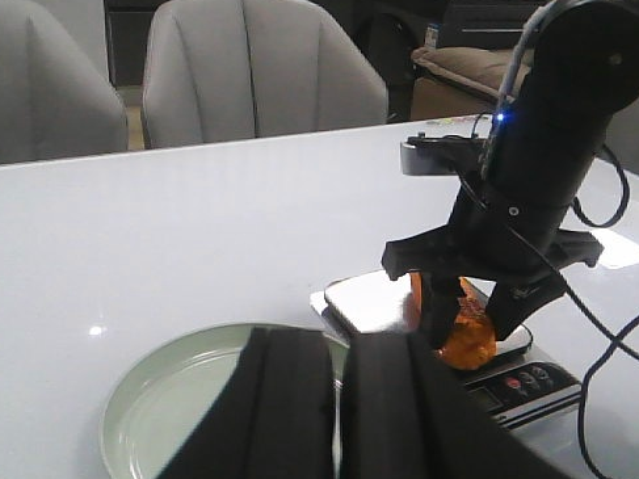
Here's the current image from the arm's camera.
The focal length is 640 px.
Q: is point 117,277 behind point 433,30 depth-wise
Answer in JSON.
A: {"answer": false}
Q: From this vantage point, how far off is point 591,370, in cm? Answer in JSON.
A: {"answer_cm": 49.9}
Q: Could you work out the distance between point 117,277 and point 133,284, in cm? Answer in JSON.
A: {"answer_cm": 2.1}
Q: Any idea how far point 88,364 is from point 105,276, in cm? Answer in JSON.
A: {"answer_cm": 13.2}
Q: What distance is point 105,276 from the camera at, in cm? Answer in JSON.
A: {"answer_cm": 62.6}
